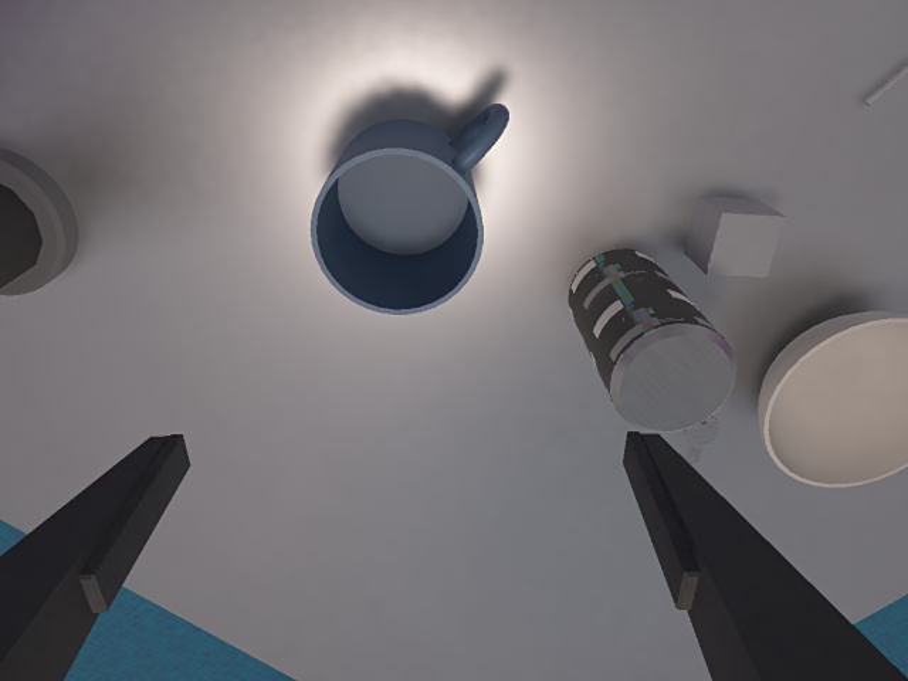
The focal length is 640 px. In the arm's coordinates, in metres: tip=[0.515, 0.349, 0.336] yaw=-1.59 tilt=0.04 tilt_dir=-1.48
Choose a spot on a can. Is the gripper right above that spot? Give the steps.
Can: pixel (650, 342)
Where the gripper would land: (421, 152)
Gap right in the image ~ 0.112 m
Gap up in the image ~ -0.072 m
Image right, in the arm's axes = (cos(yaw), sin(yaw)) = (cos(-1.59), sin(-1.59)) = (-0.019, -1.000)
Image up, in the arm's axes = (-sin(yaw), cos(yaw)) = (1.000, -0.019)
Move = gap right * image right + gap up * image up = 0.112 * (-0.019, -1.000) + (-0.072) * (1.000, -0.019) = (-0.074, -0.111) m
Goal = tip + move = (0.515, 0.349) + (-0.074, -0.111) = (0.441, 0.238) m
Distance to move = sqrt((-0.074)**2 + (-0.111)**2) = 0.133 m
Lined up (within 0.02 m)? 0.133 >= 0.02, so no
